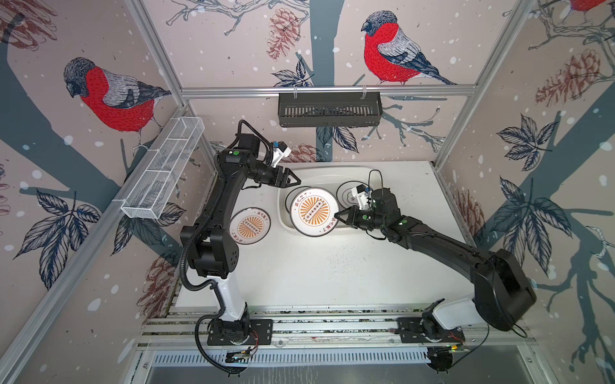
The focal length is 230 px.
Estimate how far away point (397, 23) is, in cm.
80.0
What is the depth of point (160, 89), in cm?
86.6
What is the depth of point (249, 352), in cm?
72.2
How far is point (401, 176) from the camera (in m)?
1.206
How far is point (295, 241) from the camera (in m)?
0.957
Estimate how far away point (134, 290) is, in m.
0.730
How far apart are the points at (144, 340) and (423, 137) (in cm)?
137.2
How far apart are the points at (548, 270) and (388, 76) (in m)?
0.820
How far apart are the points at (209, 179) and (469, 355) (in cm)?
128.2
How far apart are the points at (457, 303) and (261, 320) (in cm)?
58.1
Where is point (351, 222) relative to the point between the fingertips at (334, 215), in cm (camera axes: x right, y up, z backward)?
4.2, -0.7, 10.4
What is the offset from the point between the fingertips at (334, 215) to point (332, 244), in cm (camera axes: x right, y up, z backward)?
0.0, -13.4, -12.5
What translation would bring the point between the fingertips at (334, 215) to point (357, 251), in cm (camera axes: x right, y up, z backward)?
10.0, -15.6, -10.4
